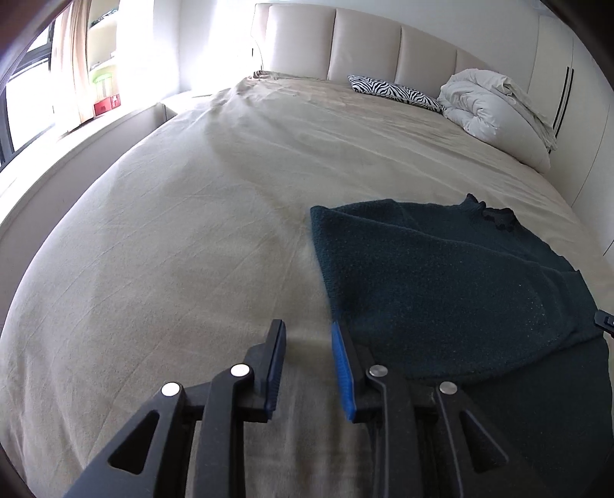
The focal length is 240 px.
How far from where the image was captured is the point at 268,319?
5.09 inches

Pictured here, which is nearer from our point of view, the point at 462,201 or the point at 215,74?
the point at 462,201

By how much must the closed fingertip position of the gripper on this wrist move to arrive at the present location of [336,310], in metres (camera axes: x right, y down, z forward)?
(0.017, -0.009, 0.003)

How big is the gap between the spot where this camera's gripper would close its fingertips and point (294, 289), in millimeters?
26

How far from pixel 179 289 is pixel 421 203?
0.771ft

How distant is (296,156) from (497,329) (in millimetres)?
277

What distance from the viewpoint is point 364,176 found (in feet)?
0.86

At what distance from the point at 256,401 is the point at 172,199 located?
7.92 inches

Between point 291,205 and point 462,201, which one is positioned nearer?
point 291,205

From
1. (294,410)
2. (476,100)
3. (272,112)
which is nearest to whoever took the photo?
(294,410)

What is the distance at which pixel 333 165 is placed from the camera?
0.27m

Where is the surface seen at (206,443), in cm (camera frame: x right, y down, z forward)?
(-2.5, 4.5, 4.2)

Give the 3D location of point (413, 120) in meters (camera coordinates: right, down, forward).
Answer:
(0.369, -0.505, 0.649)

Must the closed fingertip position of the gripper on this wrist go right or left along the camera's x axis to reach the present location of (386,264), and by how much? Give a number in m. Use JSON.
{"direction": "right", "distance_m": 0.054}

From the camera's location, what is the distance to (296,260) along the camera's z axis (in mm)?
161

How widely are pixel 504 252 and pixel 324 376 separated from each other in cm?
24.1

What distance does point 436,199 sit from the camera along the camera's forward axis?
0.25 meters

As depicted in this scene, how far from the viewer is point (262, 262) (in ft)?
0.51

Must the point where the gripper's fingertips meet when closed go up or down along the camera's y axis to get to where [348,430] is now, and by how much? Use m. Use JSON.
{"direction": "down", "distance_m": 0.046}

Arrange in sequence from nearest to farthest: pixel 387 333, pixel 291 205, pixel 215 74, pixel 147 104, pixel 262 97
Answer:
pixel 387 333 → pixel 291 205 → pixel 262 97 → pixel 147 104 → pixel 215 74

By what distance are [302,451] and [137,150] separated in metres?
0.44

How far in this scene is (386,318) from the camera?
0.13m

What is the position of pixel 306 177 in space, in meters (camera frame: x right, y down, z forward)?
(-0.001, -0.094, 0.240)

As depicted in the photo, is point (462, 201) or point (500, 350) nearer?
point (500, 350)

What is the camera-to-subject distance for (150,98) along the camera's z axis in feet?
3.33

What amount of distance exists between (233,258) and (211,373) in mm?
79

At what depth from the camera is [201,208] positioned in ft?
0.61
